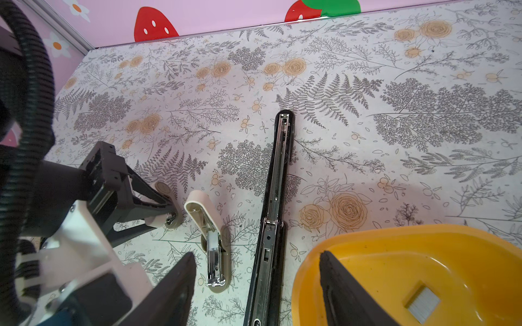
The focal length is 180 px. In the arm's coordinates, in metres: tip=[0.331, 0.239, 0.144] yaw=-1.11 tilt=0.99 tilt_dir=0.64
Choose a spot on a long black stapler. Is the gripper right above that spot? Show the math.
Long black stapler: pixel (278, 183)
Spot straight below the gripper: (285, 263)
Offset right in the picture ≈ 0.001 m
Offset up in the picture ≈ 0.078 m
Picture right, in the arm's axes = (cos(yaw), sin(yaw)) = (cos(-1.11), sin(-1.11)) = (0.445, -0.896)
Picture up, in the arm's axes = (-sin(yaw), cos(yaw)) = (0.896, 0.445)
Move = offset right × picture right + offset up × picture up = 0.001 × (0.445, -0.896) + 0.078 × (0.896, 0.445) = (0.070, 0.034) m
Target = tip + move = (0.331, 0.239) + (0.070, 0.034) = (0.401, 0.273) m
Length of the move = √(0.070² + 0.034²) = 0.078 m
Lined up (within 0.02 m)? 0.078 ≥ 0.02, so no
